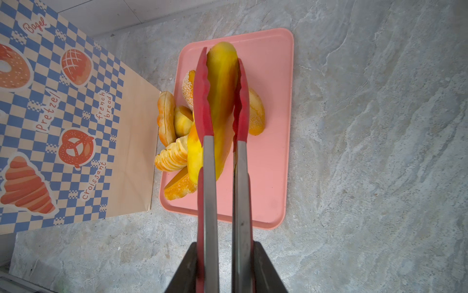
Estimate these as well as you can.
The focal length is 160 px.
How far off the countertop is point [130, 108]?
It's 8.8 centimeters up.
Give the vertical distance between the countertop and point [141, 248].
It's 0.0 centimeters up.
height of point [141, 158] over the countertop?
Its height is 5.2 centimeters.
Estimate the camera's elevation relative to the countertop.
It's 32.9 centimeters up.
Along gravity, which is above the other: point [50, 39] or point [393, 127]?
Point [50, 39] is higher.
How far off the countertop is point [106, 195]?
It's 11.7 centimeters up.
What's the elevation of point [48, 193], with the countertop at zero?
Its height is 19.2 centimeters.
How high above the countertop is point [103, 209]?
Its height is 12.0 centimeters.
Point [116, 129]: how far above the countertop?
It's 11.3 centimeters up.
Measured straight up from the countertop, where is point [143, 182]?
It's 4.0 centimeters up.
